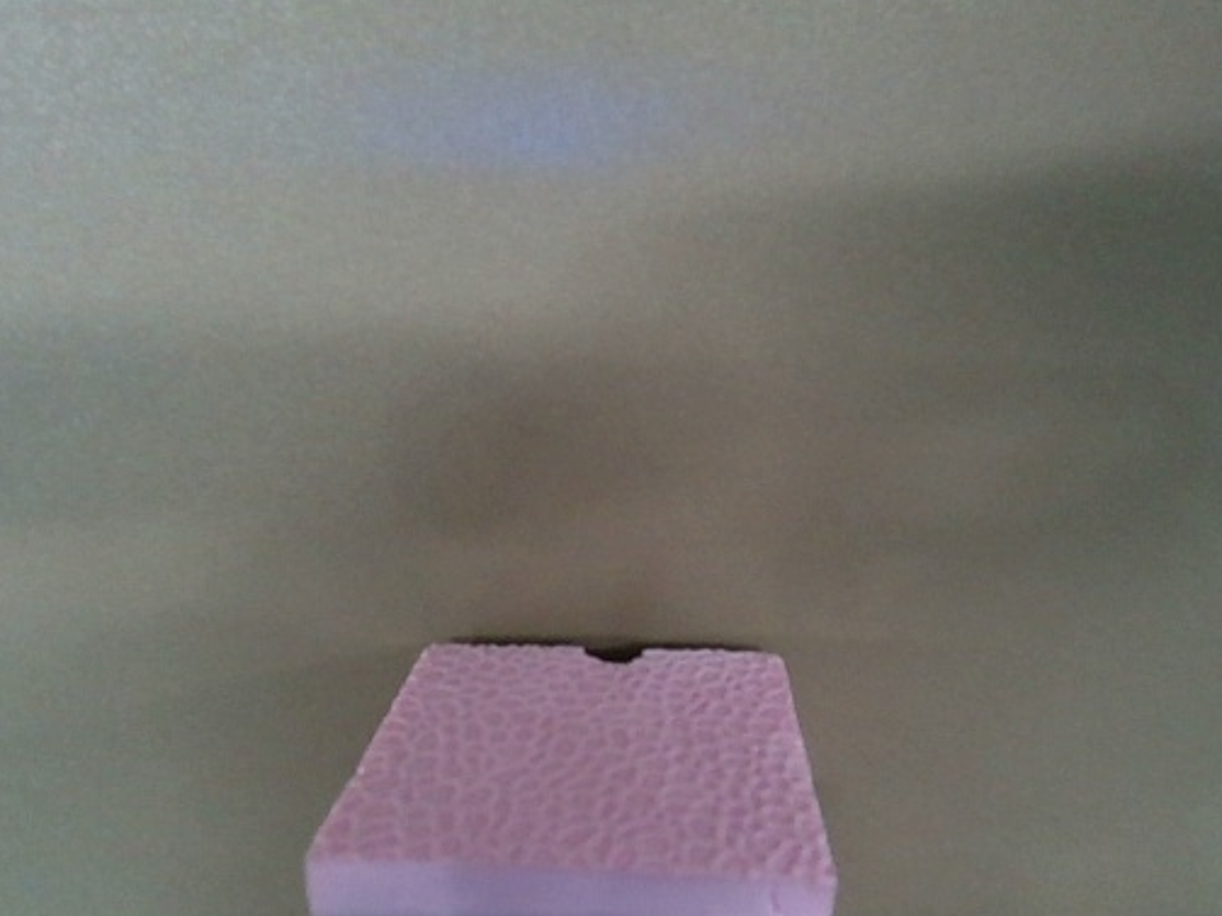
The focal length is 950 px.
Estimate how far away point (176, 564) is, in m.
0.151
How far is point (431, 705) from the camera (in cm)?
13.2
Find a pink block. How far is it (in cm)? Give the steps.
Location: (574, 871)
Opposite edges: (309, 891), (834, 891)
Apparent span = 834 - 309 = 525 px
True span ≈ 5.9 cm
Distance from the camera = focal length × true span / apparent span = 950 × 5.9 / 525 = 10.7 cm
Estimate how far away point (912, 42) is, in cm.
12.3
